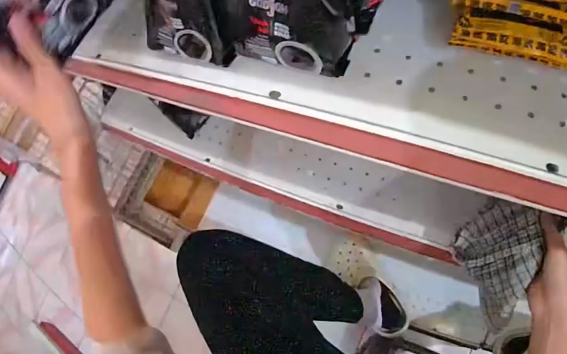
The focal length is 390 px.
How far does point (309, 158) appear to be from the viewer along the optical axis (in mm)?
569

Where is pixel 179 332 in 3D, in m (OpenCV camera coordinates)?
(-0.311, 0.465, 1.052)

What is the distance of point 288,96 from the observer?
0.29 metres

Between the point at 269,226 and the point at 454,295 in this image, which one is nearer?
the point at 454,295

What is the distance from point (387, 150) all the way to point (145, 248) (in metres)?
1.13

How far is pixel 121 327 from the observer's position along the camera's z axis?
13.41 inches

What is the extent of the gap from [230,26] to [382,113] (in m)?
0.14

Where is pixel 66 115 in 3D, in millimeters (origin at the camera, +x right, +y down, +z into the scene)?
(-175, -45, 272)

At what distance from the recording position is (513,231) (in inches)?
14.52

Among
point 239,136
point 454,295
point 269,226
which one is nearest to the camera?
point 239,136

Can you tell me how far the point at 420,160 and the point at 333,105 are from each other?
75 millimetres

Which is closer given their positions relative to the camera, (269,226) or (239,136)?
(239,136)

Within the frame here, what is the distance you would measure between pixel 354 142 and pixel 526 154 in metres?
0.12

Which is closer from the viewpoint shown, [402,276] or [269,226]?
[402,276]

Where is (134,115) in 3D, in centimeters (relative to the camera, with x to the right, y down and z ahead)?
(-28.7, -11.3, 69.3)

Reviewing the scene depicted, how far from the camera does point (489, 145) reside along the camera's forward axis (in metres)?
0.23

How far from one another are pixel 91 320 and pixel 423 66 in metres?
0.38

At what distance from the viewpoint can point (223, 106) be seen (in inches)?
12.58

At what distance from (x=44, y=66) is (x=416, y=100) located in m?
0.29

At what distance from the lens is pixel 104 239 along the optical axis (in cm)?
31.9

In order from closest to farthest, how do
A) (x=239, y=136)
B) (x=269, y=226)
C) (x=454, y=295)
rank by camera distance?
1. (x=239, y=136)
2. (x=454, y=295)
3. (x=269, y=226)

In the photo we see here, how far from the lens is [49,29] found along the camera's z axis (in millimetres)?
257

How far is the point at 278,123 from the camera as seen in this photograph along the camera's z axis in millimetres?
300
